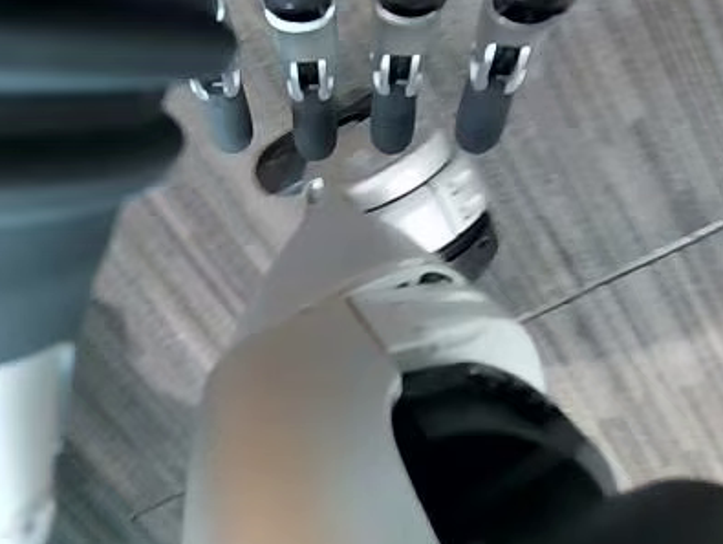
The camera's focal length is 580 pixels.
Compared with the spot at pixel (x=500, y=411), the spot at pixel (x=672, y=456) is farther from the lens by 550 millimetres.
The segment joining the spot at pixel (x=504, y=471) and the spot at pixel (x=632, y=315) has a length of 558 millimetres.
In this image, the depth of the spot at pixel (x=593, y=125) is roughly 595 millimetres.
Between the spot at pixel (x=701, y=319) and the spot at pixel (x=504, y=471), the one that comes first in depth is the spot at pixel (x=504, y=471).
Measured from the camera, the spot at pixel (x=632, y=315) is 679 millimetres away.
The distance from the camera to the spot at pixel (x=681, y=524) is 148 millimetres.
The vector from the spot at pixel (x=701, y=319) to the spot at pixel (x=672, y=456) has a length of 189 millimetres.
